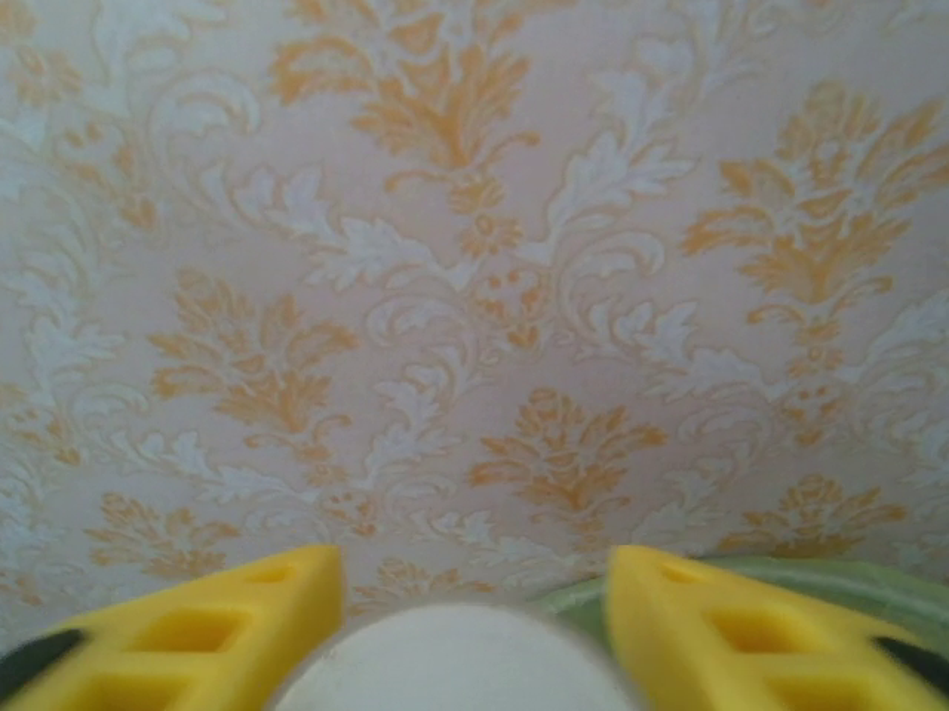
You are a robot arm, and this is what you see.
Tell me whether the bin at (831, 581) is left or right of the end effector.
Right.
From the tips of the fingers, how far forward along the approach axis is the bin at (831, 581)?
2.6 inches.
